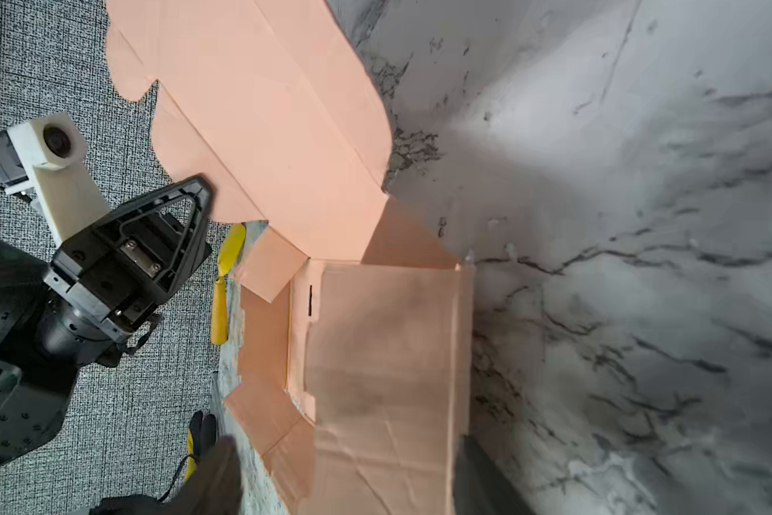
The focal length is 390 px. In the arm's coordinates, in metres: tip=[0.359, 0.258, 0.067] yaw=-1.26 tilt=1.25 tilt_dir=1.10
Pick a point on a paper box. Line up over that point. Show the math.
Paper box: at (270, 120)
Where the gripper would land: (412, 456)
Gap right in the picture ≈ -0.045 m
Gap up in the picture ≈ 0.110 m
Picture right, in the arm's axes = (cos(yaw), sin(yaw)) = (cos(-1.26), sin(-1.26)) = (0.306, -0.952)
Picture up, in the arm's axes = (-sin(yaw), cos(yaw)) = (0.952, 0.306)
Move = gap right · picture right + gap up · picture up = -0.045 · (0.306, -0.952) + 0.110 · (0.952, 0.306) = (0.091, 0.076) m
Goal = tip + move = (0.359, 0.258) + (0.091, 0.076) = (0.450, 0.334) m
Distance to move = √(0.091² + 0.076²) = 0.119 m
Lined up before the move (within 0.02 m)? 0.119 ≥ 0.02, so no
